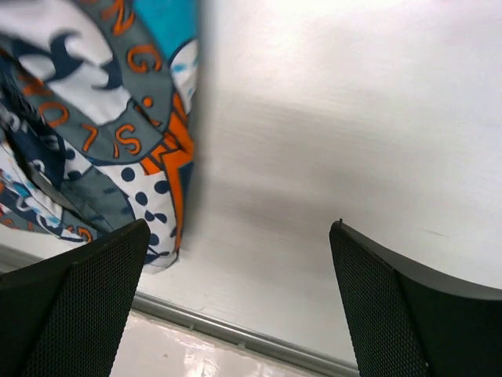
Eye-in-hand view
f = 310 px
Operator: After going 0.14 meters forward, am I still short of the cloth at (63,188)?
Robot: no
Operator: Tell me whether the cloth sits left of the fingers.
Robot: yes
